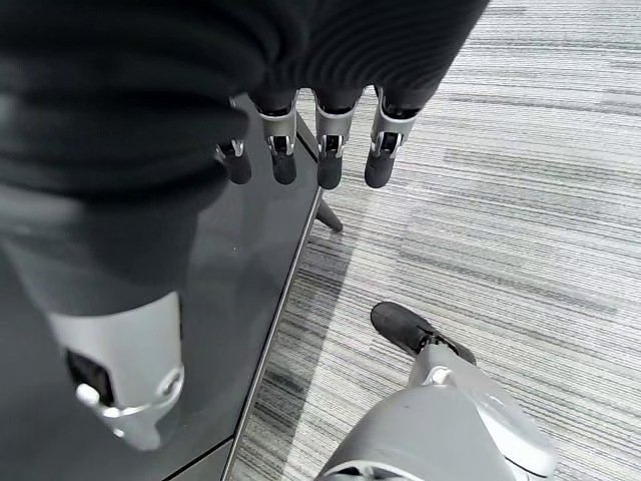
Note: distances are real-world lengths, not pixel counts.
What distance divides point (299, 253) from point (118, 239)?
0.395 meters

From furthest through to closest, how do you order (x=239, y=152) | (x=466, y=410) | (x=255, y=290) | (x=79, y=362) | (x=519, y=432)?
(x=255, y=290) > (x=519, y=432) > (x=466, y=410) > (x=239, y=152) > (x=79, y=362)

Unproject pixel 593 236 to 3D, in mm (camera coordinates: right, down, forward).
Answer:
(471, -32, 517)

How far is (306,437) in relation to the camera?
24.04 inches

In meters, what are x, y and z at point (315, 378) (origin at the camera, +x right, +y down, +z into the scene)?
(0.021, 0.241, 0.626)

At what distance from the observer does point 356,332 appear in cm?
61.2

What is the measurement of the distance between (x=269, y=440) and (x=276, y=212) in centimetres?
50.1

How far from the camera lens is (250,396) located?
1.462 ft

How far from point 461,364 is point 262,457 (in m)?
0.497

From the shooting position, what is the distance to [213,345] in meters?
0.339

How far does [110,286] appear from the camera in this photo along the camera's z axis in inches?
2.59

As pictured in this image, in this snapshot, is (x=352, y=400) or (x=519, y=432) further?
(x=352, y=400)

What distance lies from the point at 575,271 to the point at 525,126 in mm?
270

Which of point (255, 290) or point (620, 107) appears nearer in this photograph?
point (255, 290)

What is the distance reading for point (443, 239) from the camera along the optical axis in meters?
0.587

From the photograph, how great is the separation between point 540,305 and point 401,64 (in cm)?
59.1

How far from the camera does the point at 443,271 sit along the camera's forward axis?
58.2 cm

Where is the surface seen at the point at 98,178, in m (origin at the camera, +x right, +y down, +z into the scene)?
(-0.036, -0.014, 0.055)

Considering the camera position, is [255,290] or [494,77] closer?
[255,290]

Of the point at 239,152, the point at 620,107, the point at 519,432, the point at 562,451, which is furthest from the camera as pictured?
the point at 620,107

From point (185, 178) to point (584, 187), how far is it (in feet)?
2.266

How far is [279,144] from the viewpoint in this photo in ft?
0.504

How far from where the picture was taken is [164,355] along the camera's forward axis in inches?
3.22
